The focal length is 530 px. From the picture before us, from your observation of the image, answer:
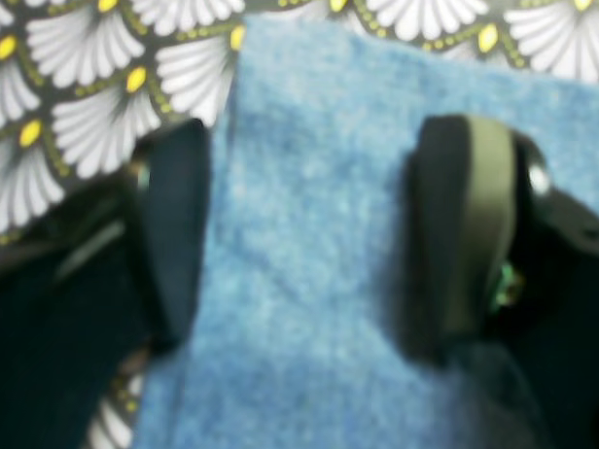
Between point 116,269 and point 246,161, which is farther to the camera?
point 246,161

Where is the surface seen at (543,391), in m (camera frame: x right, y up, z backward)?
(0.039, -0.026, -0.084)

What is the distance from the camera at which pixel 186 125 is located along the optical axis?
102 millimetres

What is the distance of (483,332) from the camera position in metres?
0.09

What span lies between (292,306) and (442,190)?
0.04 m

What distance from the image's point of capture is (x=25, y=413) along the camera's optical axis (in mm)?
71

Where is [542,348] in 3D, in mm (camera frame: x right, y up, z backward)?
(38, -19, -83)

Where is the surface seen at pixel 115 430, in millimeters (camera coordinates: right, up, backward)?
(-37, -41, -112)

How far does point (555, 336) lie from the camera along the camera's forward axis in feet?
0.26

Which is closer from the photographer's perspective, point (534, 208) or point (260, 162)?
point (534, 208)

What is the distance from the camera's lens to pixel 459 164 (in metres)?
0.09

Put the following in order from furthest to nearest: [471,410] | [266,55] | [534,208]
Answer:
[266,55] > [471,410] > [534,208]

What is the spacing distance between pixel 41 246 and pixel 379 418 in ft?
0.23

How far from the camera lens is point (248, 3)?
0.13 metres

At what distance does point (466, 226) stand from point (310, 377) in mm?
47

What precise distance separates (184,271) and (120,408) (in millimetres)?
35

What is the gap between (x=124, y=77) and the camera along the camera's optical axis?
132 millimetres

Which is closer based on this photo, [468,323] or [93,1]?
[468,323]

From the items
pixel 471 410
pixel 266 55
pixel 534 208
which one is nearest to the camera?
pixel 534 208

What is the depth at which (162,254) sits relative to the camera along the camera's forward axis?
0.301ft

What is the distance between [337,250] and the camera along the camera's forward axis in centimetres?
11.7

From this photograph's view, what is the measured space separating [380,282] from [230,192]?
3.9 cm

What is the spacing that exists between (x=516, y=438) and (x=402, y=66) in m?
0.09
